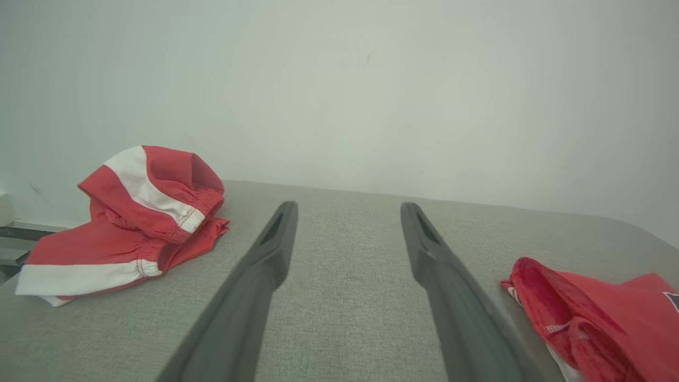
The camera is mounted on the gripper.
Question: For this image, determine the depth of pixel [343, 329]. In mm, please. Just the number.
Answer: 229

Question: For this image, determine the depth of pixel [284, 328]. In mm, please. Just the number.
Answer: 225

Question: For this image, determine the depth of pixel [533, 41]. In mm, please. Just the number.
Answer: 560

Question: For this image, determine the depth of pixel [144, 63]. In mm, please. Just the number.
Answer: 552

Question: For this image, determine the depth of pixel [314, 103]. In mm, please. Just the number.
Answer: 599

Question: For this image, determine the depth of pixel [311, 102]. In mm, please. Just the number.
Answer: 599

